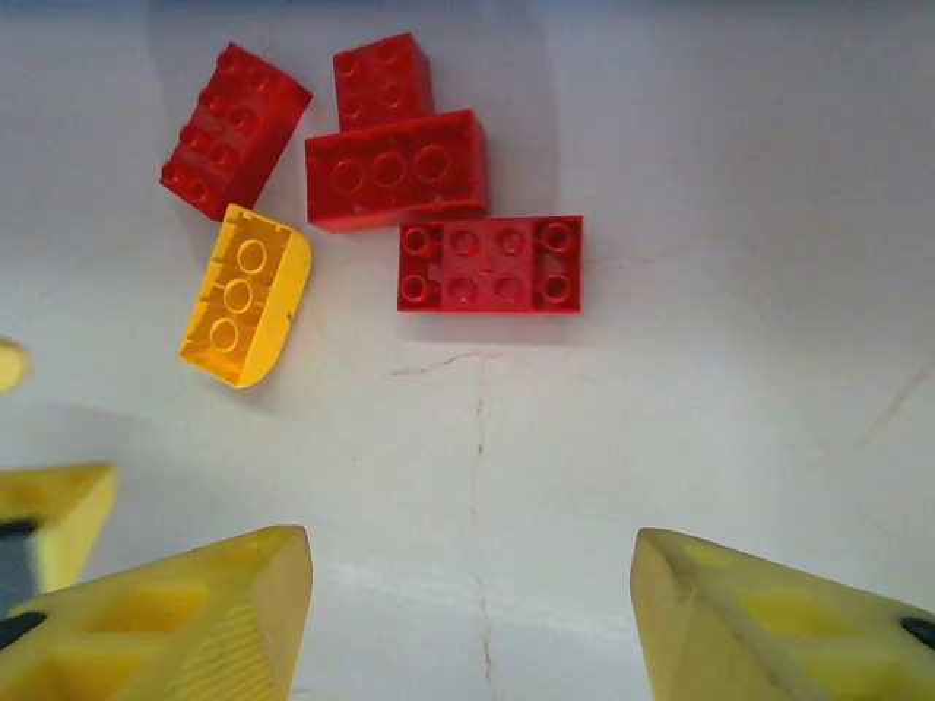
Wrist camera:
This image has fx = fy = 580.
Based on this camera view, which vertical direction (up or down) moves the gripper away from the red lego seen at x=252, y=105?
down
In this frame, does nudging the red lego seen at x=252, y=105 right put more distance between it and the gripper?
No.
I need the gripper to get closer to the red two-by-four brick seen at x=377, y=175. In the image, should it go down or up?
up
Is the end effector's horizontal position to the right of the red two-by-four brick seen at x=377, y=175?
Yes.
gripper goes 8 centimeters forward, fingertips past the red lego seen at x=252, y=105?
No.
